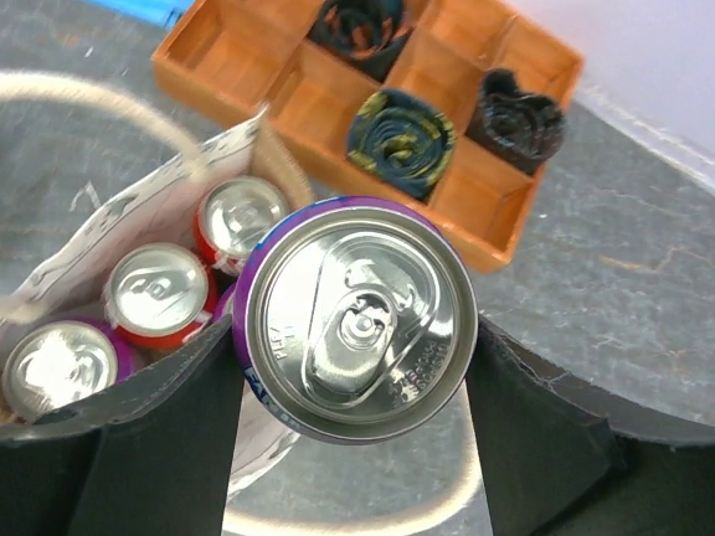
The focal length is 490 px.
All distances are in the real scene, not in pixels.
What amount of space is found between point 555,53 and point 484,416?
0.51m

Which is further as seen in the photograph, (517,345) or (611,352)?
(611,352)

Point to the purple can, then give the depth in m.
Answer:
(356, 318), 0.120 m

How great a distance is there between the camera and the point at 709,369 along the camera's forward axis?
526 millimetres

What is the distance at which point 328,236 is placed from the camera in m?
0.12

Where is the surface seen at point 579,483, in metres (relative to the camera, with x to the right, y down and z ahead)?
(0.033, 0.032, 0.070)

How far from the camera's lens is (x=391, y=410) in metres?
0.12

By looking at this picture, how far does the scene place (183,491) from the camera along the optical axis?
0.09 meters

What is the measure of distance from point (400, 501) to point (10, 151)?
1.398ft

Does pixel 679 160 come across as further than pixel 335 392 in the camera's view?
Yes

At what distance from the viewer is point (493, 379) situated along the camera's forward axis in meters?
0.11

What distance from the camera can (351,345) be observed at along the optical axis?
119 mm

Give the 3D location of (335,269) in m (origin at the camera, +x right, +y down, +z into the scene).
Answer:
(-0.005, 0.000, 0.121)

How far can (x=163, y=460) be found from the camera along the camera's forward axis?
0.265ft

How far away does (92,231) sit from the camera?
0.822 ft

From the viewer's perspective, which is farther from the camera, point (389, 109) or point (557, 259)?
point (557, 259)

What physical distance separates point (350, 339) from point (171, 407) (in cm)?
4.7

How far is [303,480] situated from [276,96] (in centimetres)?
33.7

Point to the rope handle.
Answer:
(443, 504)
